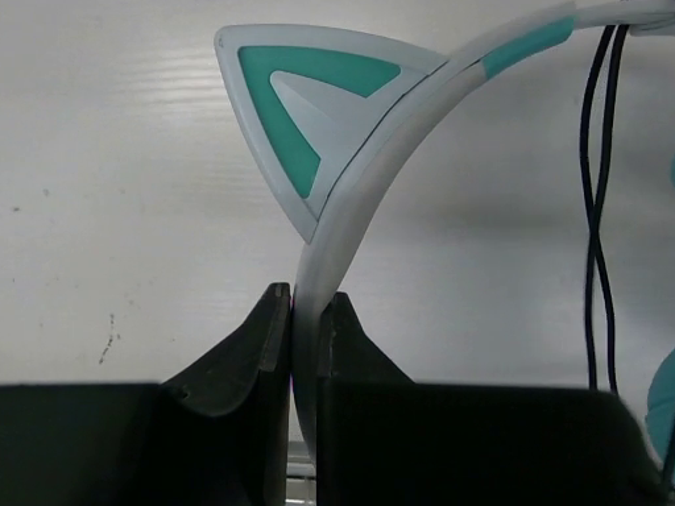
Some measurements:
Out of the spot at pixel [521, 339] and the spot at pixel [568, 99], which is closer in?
The spot at pixel [568, 99].
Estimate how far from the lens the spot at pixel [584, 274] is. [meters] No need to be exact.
~0.30 meters.
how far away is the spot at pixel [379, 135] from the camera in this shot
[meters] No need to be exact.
~0.11 meters.
